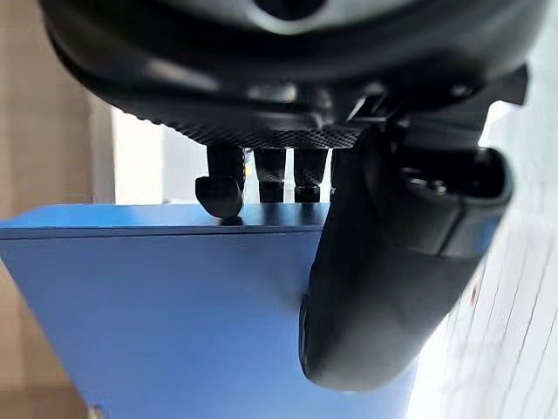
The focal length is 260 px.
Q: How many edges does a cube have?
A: 12
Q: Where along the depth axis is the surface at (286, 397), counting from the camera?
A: Approximately 15cm.
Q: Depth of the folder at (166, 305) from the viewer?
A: Depth: 13cm.
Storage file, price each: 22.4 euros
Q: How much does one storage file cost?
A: 22.4 euros
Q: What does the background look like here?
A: It is a bright, blurry indoor-looking space with tan areas on the left and white, lined areas on the right.
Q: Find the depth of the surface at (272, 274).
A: The camera is 12cm from the surface at (272, 274).
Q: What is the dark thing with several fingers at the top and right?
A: a black robotic hand
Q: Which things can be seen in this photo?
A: black robotic hand, blue folder or box-like object
